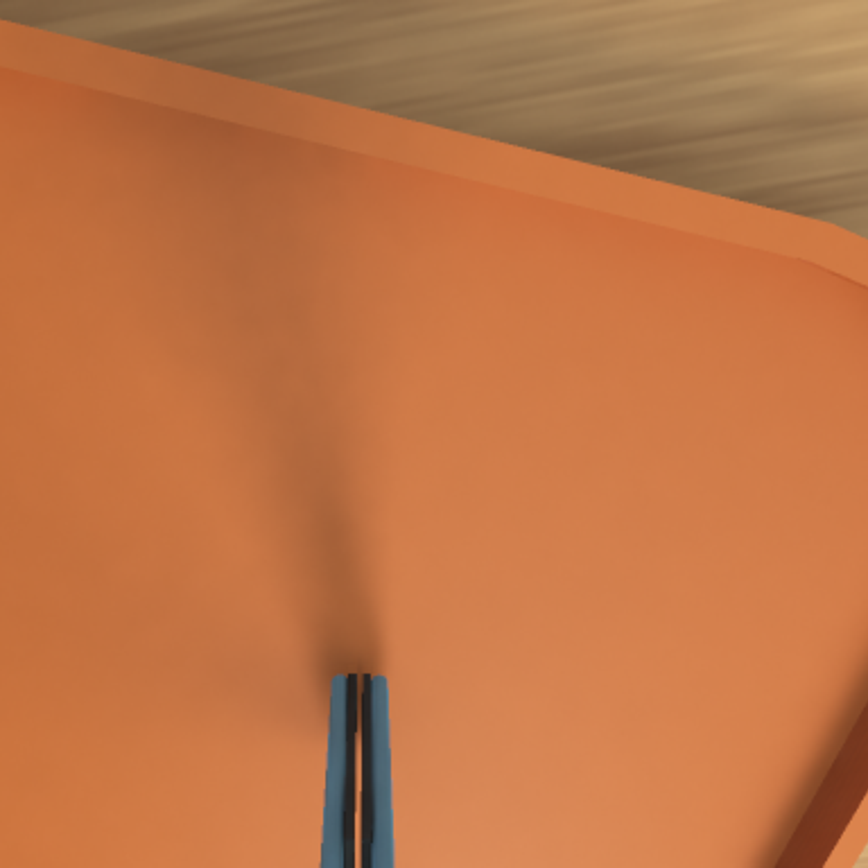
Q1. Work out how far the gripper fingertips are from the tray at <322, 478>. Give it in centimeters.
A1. The tray is 5.1 centimeters away.

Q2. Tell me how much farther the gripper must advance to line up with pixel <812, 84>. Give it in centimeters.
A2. It's 0.6 centimeters.

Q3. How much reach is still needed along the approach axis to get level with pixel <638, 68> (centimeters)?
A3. Pixel <638, 68> is 0.6 centimeters ahead.

